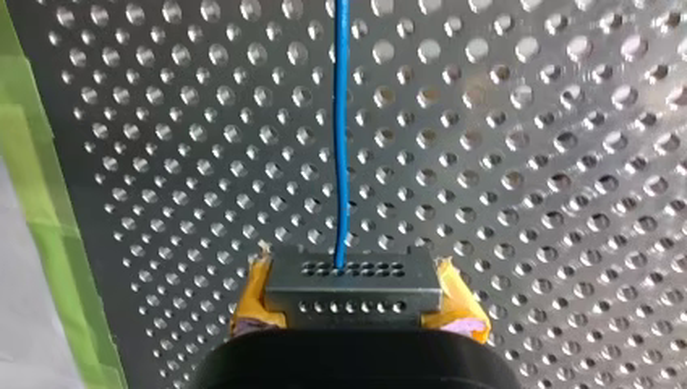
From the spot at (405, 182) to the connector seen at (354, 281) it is 135 millimetres.
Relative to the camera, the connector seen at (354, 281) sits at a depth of 115 millimetres.
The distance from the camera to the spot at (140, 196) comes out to 288 millimetres.
